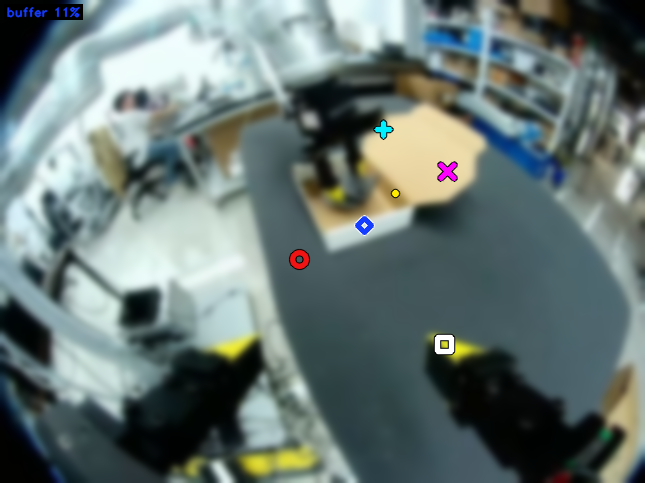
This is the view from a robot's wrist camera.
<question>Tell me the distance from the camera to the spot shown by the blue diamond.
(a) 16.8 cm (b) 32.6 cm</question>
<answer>b</answer>
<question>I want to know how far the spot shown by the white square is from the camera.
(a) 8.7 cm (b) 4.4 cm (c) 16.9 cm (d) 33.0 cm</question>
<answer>a</answer>
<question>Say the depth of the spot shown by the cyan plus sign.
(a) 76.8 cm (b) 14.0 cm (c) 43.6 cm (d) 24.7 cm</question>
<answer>c</answer>
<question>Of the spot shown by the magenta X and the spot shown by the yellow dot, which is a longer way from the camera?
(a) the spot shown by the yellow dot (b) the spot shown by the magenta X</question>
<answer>a</answer>
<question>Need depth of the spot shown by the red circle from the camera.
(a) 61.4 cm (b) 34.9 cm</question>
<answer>b</answer>
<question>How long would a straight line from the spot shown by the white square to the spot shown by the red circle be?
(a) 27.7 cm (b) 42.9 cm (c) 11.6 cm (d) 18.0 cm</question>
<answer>a</answer>
